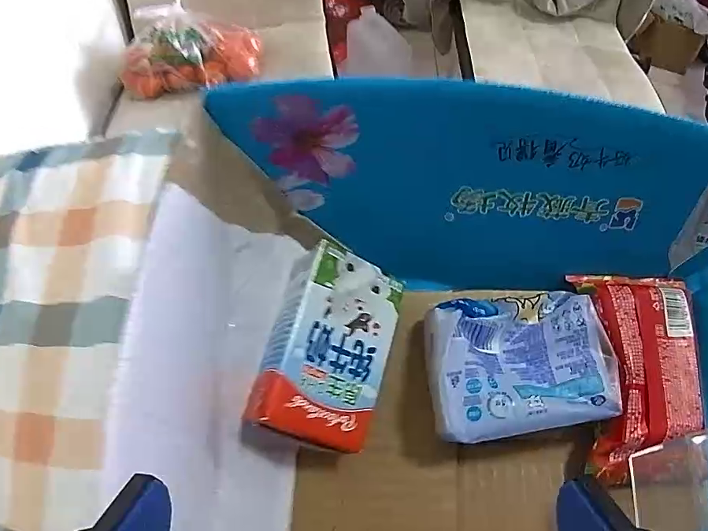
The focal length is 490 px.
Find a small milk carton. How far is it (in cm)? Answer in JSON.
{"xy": [316, 386], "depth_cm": 19.9}
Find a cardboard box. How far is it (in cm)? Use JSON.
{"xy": [661, 41], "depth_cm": 126.3}
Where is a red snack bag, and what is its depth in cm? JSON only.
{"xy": [643, 315], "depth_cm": 21.6}
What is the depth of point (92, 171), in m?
0.293
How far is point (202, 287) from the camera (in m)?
0.185
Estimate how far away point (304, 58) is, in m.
0.761
